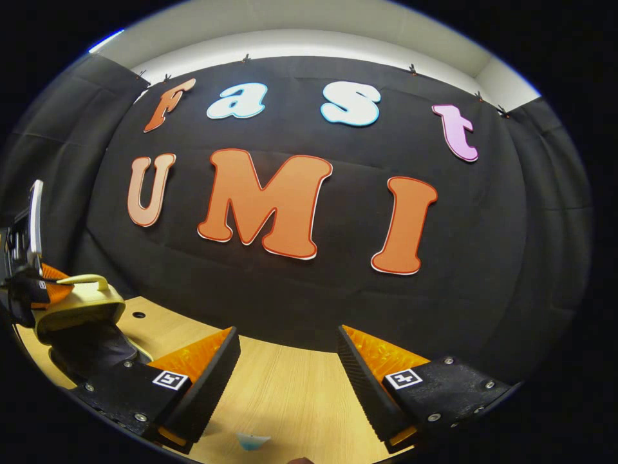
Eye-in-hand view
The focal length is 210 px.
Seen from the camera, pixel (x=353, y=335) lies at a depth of 12.3cm.
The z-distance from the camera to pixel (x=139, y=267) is 57.8cm.
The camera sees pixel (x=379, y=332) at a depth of 53.9cm.
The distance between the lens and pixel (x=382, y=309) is 52.6cm.
